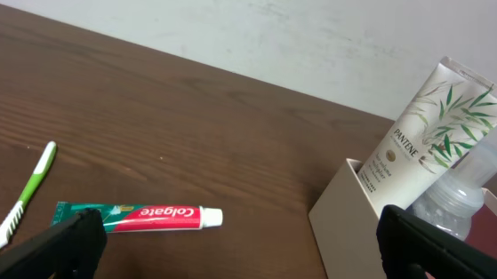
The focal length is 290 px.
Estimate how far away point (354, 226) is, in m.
0.257
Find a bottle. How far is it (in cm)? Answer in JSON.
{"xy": [446, 206], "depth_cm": 23.8}
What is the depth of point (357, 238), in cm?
25.0
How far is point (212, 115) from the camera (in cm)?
45.7
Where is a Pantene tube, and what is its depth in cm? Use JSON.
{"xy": [460, 105], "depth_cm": 21.0}
